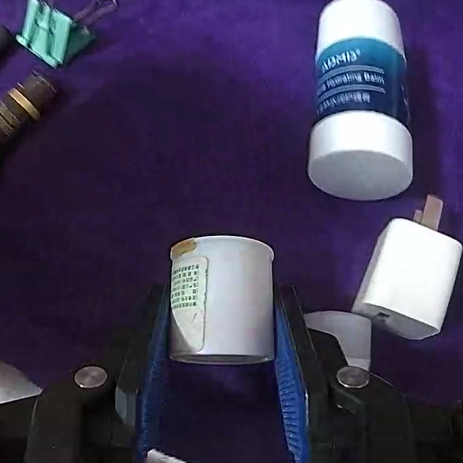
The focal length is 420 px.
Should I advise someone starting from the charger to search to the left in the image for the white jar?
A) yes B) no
A
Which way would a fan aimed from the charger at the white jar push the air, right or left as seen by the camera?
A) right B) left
B
